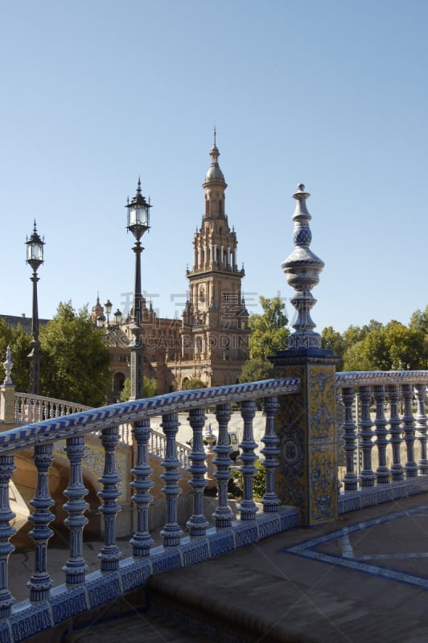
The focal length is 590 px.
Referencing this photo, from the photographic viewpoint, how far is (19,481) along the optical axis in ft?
66.0

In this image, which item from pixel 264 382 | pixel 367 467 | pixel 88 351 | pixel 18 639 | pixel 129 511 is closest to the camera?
pixel 18 639

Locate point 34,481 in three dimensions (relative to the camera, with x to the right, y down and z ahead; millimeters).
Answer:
(-5821, 5219, 19125)

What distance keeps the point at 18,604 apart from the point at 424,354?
2803 inches

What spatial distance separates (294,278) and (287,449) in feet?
5.13

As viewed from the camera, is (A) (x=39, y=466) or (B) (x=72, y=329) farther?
(B) (x=72, y=329)

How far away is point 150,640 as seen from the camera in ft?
10.7

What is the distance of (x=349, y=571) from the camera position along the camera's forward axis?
382 cm

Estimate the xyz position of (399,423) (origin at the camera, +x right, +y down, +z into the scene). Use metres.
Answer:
(1.94, 1.07, 6.16)

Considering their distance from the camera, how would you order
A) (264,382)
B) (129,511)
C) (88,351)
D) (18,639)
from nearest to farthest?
1. (18,639)
2. (264,382)
3. (129,511)
4. (88,351)

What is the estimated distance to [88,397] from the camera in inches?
1225

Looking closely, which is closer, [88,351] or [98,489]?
[98,489]

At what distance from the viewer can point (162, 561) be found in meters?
3.91

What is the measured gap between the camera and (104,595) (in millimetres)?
3512

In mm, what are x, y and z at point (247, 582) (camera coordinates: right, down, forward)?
(209, 1632, 3676)

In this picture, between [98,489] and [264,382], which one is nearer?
[264,382]

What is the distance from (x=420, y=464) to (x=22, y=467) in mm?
14671

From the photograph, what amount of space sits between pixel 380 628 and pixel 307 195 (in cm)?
392

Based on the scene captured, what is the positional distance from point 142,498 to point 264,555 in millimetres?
1090

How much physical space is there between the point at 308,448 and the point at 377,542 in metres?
0.90

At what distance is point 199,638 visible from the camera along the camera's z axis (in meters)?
3.31

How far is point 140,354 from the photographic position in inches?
561

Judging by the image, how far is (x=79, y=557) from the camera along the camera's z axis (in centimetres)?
343
